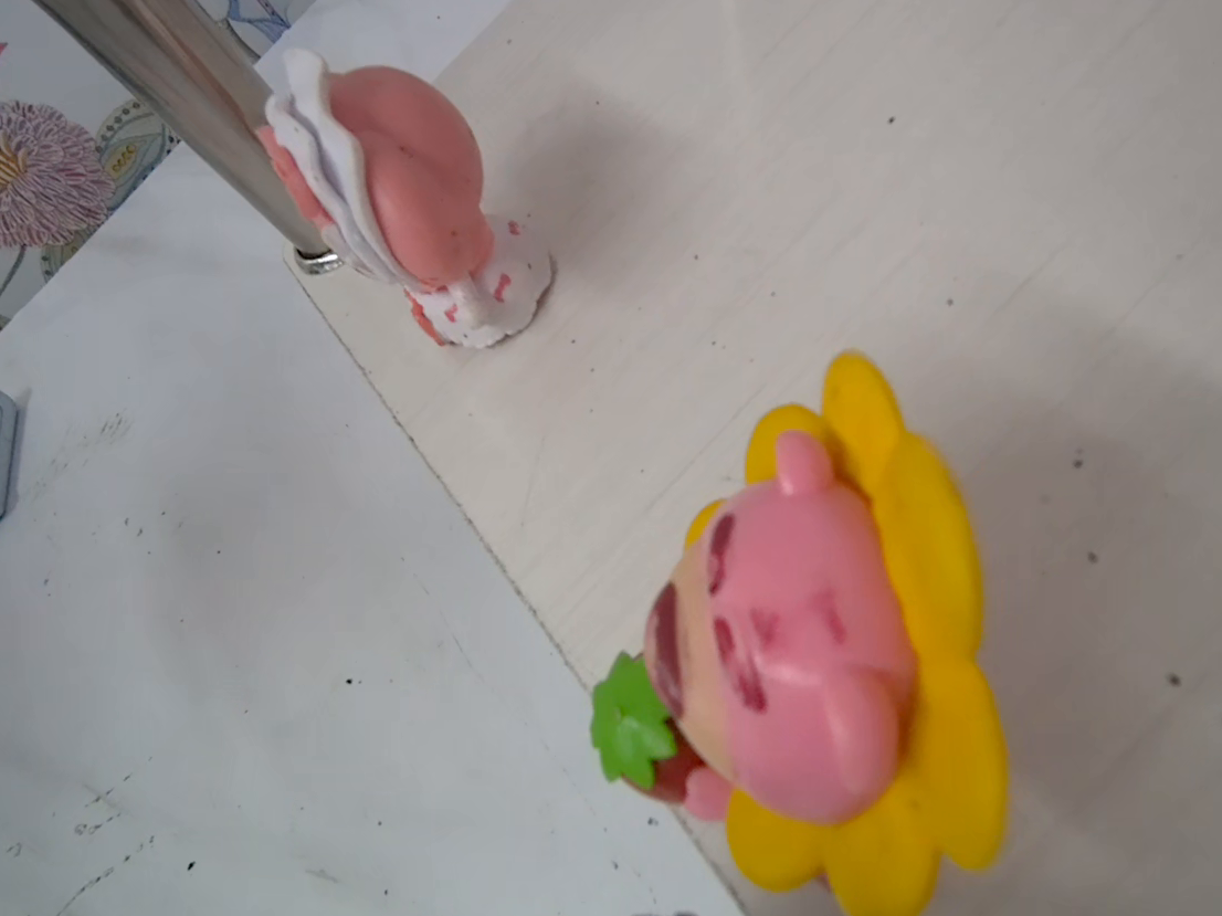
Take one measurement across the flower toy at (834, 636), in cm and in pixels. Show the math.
Actual size: about 3.9 cm
Opposite edges: (687, 539), (1005, 750)
Size in the image = sqrt((1005 - 687)^2 + (750 - 539)^2) = 382 px
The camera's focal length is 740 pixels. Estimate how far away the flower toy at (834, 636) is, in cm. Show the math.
Depth = focal length * actual size / size in the image = 740 * 3.9 / 382 = 7.6 cm
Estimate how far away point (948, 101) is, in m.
0.155
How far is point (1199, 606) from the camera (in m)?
0.104
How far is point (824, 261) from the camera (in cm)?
15.3
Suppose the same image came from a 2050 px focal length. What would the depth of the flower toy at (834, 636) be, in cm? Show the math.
Depth = focal length * actual size / size in the image = 2050 * 3.9 / 382 = 20.9 cm
